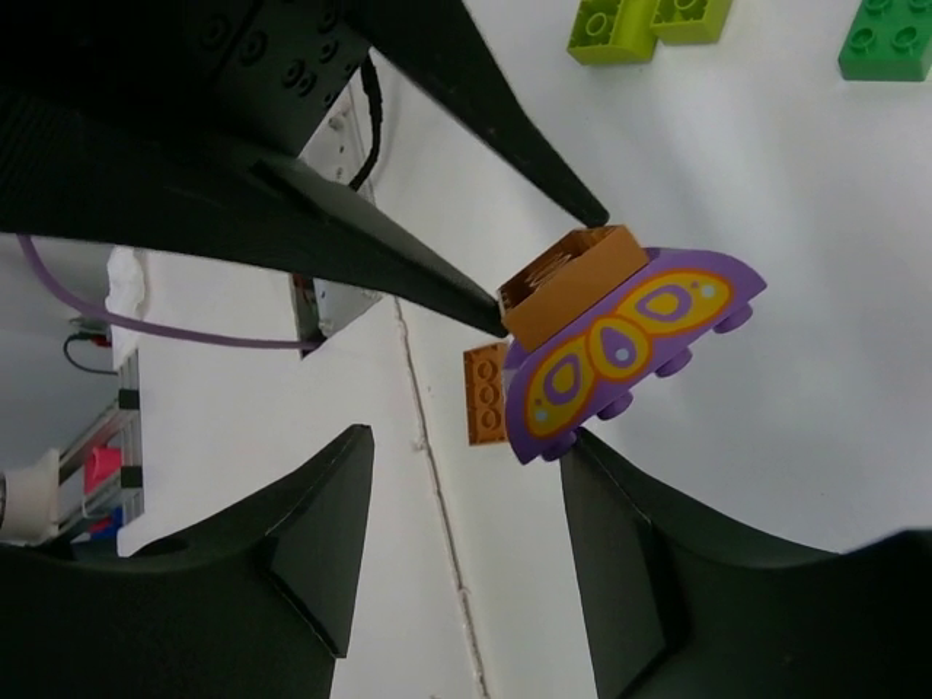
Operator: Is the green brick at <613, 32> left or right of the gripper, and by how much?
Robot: 8.3 centimeters to the right
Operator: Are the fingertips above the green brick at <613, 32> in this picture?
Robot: no
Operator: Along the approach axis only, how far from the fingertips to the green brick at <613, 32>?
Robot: 26.7 centimeters
